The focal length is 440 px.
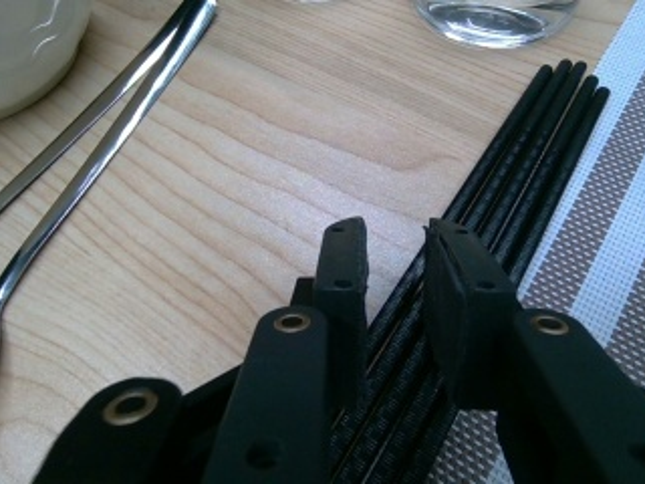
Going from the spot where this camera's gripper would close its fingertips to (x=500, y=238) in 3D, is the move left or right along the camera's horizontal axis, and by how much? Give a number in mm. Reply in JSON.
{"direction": "right", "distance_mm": 30}

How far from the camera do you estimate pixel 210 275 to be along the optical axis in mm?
126

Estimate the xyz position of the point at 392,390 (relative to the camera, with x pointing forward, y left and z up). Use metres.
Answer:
(0.103, -0.017, -0.035)

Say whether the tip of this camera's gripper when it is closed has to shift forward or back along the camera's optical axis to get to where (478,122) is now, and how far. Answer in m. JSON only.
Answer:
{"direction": "forward", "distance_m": 0.028}

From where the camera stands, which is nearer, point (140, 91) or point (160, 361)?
point (160, 361)

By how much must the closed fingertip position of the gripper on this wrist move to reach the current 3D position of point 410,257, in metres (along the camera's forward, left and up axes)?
(0.009, -0.006, 0.002)

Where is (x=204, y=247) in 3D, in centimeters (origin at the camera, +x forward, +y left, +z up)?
(13.0, 3.4, -0.1)

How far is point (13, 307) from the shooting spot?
12.9cm

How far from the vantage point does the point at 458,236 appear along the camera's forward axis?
0.09m

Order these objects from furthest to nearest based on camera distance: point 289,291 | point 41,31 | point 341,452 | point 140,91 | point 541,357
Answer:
1. point 140,91
2. point 41,31
3. point 289,291
4. point 341,452
5. point 541,357

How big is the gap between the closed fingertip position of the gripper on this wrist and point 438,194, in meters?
0.03

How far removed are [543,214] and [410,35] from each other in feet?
0.29

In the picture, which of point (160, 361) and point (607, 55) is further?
point (607, 55)

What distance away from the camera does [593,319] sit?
0.348 ft

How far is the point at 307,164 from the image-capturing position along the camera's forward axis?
0.14m

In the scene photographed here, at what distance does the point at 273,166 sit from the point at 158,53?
0.07 metres

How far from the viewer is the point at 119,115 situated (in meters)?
0.16

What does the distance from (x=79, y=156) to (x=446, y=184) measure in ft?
0.39

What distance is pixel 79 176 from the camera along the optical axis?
0.15 meters

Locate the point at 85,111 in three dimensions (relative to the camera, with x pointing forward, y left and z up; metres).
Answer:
(0.160, 0.083, 0.046)

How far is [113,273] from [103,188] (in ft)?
0.10

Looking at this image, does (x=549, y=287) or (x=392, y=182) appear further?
(x=392, y=182)

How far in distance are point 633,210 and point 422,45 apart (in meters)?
0.09

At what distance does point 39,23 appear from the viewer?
5.51 inches

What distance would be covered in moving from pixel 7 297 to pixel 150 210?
0.04 metres

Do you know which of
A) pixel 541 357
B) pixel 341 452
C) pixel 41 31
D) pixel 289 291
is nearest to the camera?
pixel 541 357

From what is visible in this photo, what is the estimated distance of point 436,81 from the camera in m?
0.15
